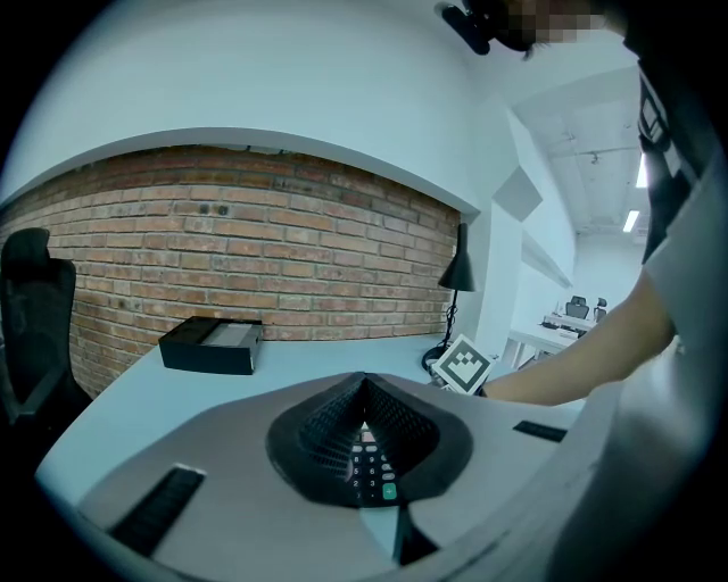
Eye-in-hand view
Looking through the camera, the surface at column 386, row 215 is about 66.5 cm away.
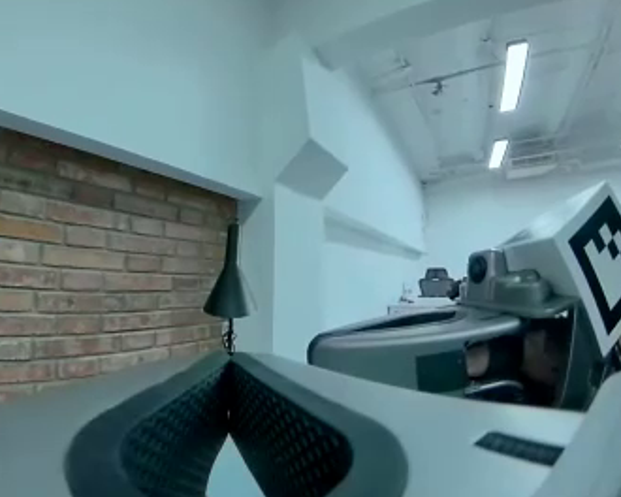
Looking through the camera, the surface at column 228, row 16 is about 93.6 cm away.
